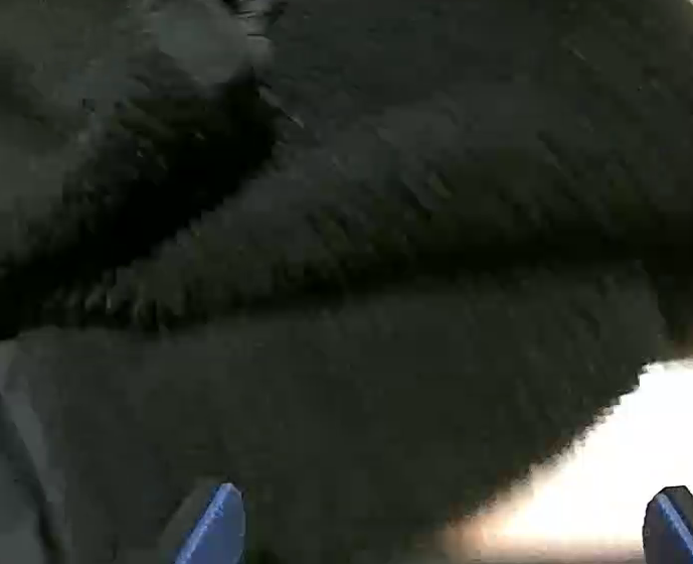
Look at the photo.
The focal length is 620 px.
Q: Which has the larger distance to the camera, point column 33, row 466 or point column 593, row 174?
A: Point column 33, row 466
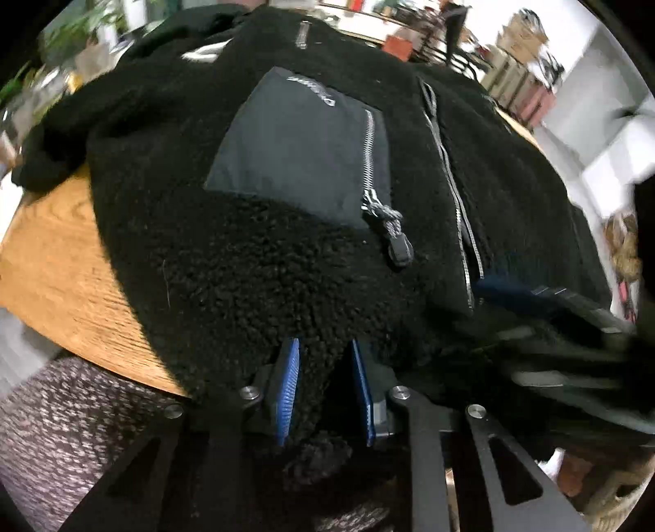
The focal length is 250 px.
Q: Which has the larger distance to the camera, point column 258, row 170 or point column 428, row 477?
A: Point column 258, row 170
